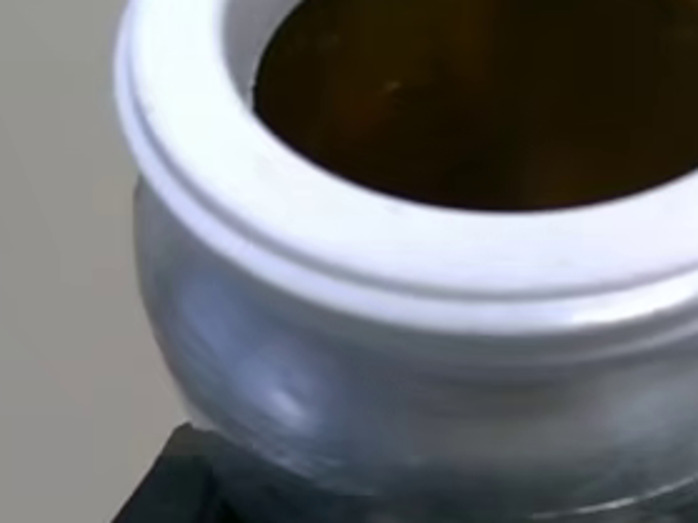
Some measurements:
Query: Can you estimate how far pixel (228, 248) is from the bottle near (514, 279)?
Result: 1.7 cm
Query: Tell me the distance from the viewpoint to pixel (228, 248).
Result: 5.8 cm
Query: The bottle near (514, 279) closer than 11 cm to the lens? Write 1 for yes and 0 for no.
Result: 1
Query: Does pixel (346, 444) fall at a range of less than 8.9 cm from the camera? Write 1 for yes and 0 for no.
Result: 1
Query: How far from pixel (631, 218) is pixel (251, 421)?
Result: 2.9 cm
Query: How far is pixel (671, 486) from where the picture was taken?
Result: 6.2 cm
